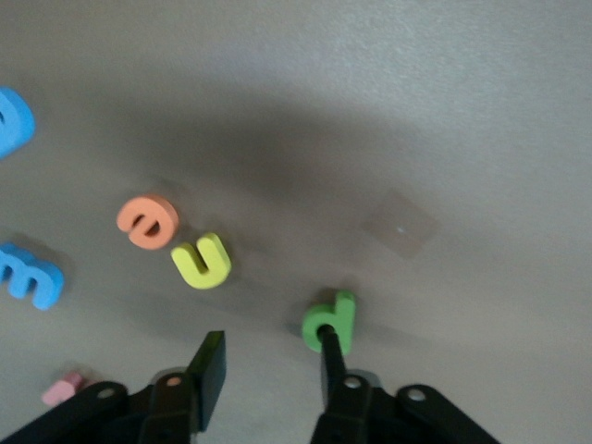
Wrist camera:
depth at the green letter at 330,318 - 173 millimetres.
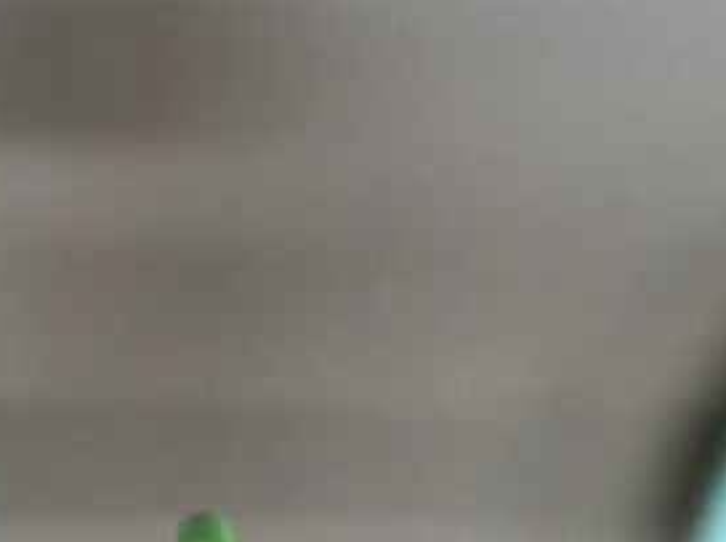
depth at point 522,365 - 241 millimetres.
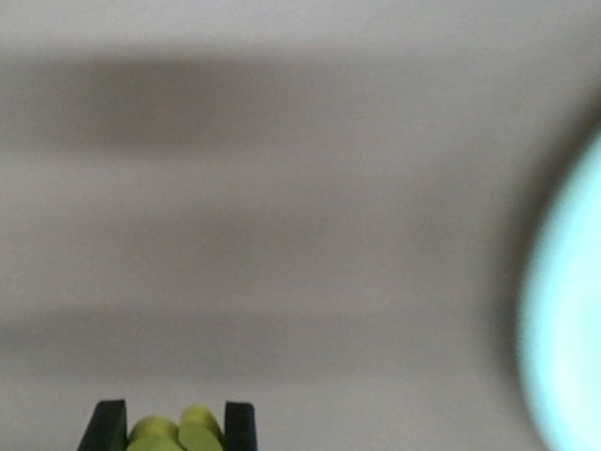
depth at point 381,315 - 227 millimetres.
